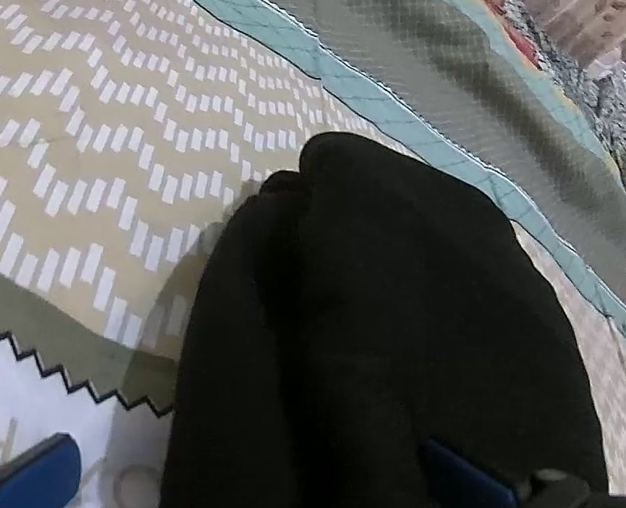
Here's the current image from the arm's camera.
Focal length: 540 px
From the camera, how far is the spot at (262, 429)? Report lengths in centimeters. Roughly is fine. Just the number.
13
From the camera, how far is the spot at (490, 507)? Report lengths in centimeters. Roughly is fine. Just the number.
9
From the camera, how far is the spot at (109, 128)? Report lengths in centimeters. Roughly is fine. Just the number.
20
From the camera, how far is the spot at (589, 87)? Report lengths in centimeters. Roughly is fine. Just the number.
117
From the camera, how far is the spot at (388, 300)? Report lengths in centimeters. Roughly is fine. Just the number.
15
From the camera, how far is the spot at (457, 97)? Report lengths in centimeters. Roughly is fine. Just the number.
62
